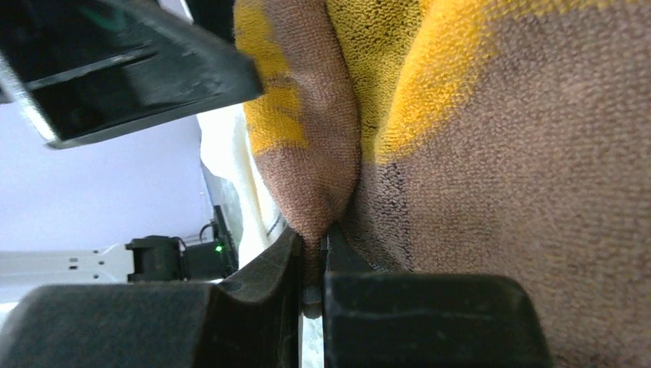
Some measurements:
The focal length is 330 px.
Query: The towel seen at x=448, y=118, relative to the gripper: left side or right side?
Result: My answer: right.
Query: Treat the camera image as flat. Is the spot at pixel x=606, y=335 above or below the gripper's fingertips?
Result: In the camera image, the spot at pixel x=606, y=335 is below the gripper's fingertips.
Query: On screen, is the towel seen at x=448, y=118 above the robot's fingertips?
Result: Yes.
